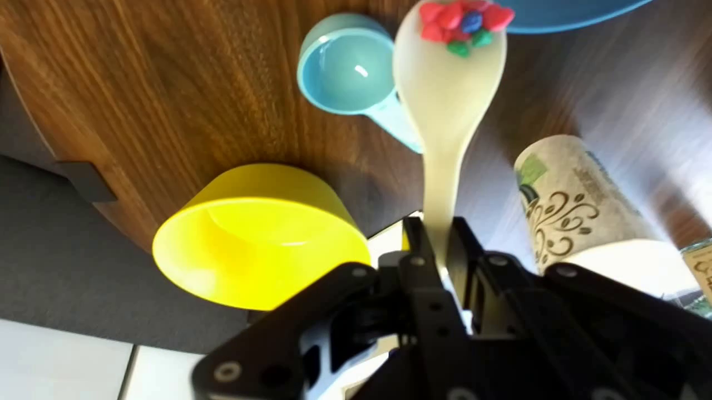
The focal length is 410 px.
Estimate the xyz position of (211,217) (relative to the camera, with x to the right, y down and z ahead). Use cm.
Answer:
(-13.9, 1.5, 38.3)

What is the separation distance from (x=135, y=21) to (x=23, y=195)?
1358 millimetres

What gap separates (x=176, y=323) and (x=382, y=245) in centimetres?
128.7

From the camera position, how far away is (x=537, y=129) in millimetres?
327

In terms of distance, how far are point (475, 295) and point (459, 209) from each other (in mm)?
280

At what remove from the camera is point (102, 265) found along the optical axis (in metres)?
1.317

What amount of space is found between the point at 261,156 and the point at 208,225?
0.317 feet

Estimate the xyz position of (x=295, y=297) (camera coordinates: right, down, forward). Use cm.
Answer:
(-1.7, 2.6, 10.8)

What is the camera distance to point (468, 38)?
0.437ft

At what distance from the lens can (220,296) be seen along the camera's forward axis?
39.3cm

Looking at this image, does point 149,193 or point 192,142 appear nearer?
point 192,142

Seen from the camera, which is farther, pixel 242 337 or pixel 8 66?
pixel 8 66

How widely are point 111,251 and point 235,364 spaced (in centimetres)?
149.4

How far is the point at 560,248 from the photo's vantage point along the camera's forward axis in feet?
0.894

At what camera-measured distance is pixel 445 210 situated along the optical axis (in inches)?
6.08

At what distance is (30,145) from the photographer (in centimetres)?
121.6

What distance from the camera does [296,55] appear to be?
267 mm

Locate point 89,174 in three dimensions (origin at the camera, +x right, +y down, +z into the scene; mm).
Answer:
(-228, -23, 346)

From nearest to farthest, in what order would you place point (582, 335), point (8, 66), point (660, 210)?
point (582, 335) → point (8, 66) → point (660, 210)

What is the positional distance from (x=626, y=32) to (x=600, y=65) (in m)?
0.025

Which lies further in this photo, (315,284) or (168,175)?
(168,175)

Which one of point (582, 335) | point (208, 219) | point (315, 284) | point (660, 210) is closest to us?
point (582, 335)

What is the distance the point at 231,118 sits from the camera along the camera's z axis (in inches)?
12.01
